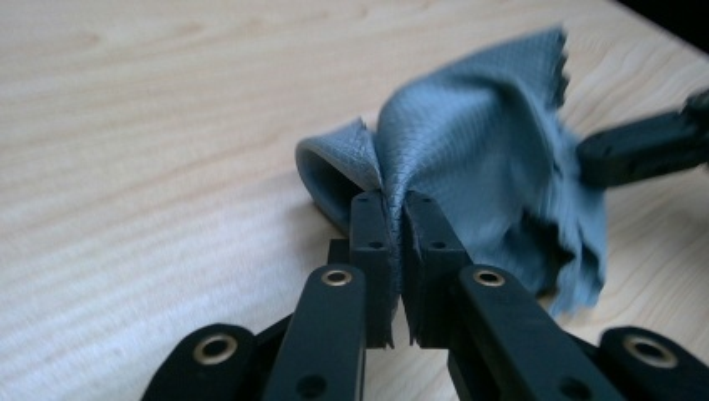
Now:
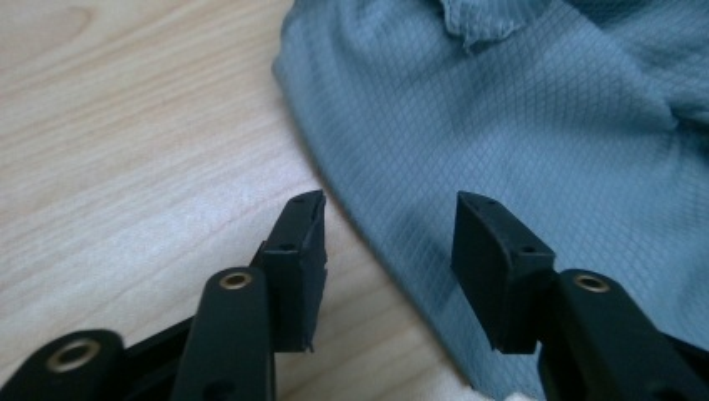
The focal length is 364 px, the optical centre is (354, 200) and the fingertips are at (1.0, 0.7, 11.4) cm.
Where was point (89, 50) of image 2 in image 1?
[92, 57]
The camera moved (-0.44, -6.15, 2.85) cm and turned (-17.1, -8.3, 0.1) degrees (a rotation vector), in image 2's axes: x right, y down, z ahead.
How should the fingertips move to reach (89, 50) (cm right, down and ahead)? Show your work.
In image 1: (92, 57)
Lens distortion: small
With the camera's turn undone = (92, 57) rotated by (17.1, 8.3, -0.1) degrees = (128, -66)
Disparity in y = -66 - 50 = -116 px
Pixels from centre = -66 - 200 = -266 px
Depth = (focal length * move down - pixels from centre * move ahead) / disparity = (364 * (-6.15) - (-266) * 2.85) / (-116) = (-2238.6 - (-758.1)) / (-116) = -1480.5 / (-116) = 12.8 cm
Right of the camera = (x - centre x) * depth / focal length = (89 - 354) * 12.8 / 364 = -9.3 cm
Down from the camera = (y - centre y) * depth / focal length = (50 - 200) * 12.8 / 364 = -5.3 cm
Offset = (right, down, depth) - fingertips = (-9.3, -5.3, 12.8) - (1.0, 0.7, 11.4) = (-10.3, -6.0, 1.4) cm
Is that point where the fingertips would close? no
